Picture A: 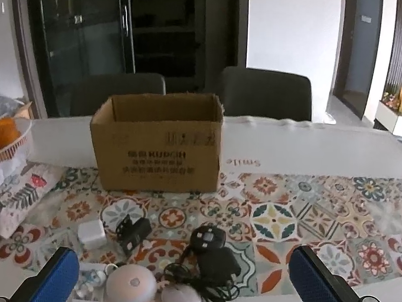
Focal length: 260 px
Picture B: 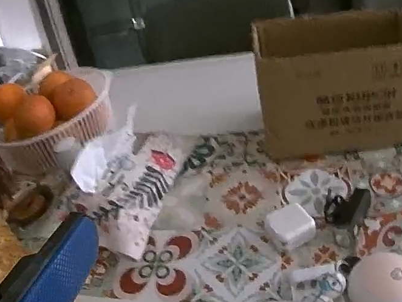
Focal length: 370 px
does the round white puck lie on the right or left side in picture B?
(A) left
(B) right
B

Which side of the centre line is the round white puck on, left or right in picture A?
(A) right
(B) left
B

